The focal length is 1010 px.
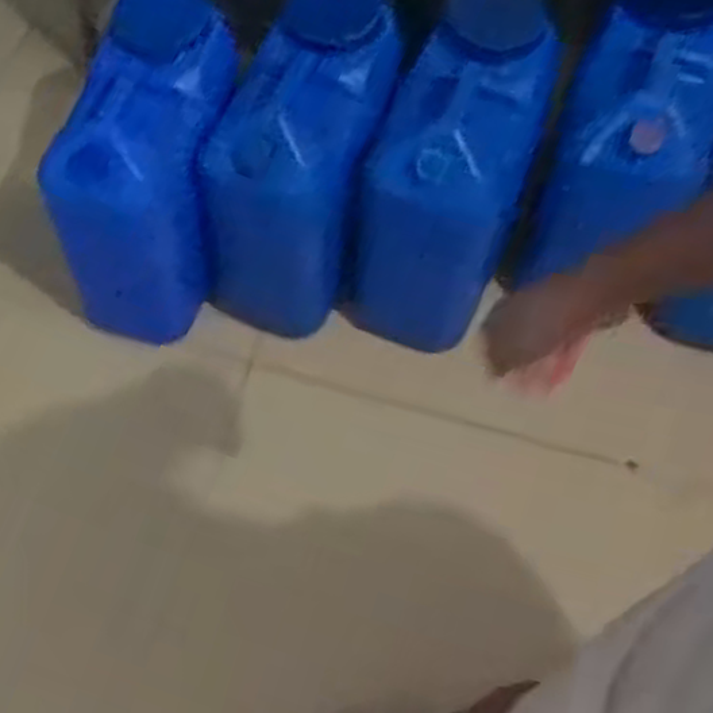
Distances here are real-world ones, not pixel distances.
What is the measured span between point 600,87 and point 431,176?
22.2 cm

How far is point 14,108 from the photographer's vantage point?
143.2cm

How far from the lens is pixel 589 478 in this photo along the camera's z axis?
138.3 cm

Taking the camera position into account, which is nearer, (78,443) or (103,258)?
(103,258)

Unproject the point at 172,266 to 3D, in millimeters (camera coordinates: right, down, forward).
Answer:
(-242, -117, 1306)

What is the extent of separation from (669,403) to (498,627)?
1.561ft

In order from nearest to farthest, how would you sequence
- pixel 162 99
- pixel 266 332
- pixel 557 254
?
pixel 162 99 < pixel 557 254 < pixel 266 332

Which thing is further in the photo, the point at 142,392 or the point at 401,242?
the point at 142,392

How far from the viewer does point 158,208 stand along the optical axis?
1.195 meters

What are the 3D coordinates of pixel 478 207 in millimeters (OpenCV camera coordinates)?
(143, -178, 1215)

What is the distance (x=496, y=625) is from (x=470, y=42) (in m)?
0.889

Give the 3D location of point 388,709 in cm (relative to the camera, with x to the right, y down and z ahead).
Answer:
(4.2, 52.6, 160.0)

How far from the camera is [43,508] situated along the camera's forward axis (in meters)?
1.529

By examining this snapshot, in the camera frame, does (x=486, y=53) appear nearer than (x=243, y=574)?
Yes

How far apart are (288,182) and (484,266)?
0.293 meters

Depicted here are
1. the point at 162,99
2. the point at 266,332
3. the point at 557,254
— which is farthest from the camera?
the point at 266,332

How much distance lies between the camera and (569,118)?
1.200 meters

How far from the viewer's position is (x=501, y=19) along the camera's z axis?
1.183 metres

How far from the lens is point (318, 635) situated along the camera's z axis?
5.192 feet

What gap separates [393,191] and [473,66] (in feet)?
0.568

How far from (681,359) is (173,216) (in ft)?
2.185

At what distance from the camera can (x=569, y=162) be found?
117.8 cm

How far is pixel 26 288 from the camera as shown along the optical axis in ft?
4.847
